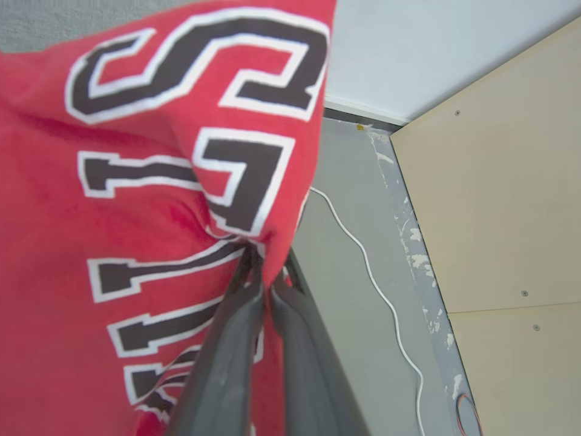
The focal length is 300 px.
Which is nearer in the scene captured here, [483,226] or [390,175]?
[483,226]

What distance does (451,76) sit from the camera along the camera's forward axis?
743mm

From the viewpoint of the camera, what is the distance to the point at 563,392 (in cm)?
58.9

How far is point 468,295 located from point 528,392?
0.796 feet

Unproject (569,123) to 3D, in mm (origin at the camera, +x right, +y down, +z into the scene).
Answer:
(568, -192, 613)

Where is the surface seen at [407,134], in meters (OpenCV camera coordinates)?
(0.348, -0.247, 0.912)

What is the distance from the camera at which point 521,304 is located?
2.172ft

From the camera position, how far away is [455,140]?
2.682ft

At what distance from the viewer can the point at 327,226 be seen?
2.234 ft

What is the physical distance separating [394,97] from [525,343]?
2.153ft

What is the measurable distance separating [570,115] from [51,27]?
2.763 ft

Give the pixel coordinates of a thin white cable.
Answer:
(396, 318)

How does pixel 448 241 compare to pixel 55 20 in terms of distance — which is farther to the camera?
pixel 448 241

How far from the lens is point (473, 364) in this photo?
2.375 ft

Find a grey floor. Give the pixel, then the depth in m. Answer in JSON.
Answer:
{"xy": [344, 199], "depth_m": 0.736}

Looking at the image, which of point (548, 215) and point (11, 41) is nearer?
point (11, 41)

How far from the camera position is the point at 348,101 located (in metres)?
0.74

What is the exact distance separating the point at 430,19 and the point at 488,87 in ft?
0.99

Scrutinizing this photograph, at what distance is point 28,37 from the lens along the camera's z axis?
6.19 inches
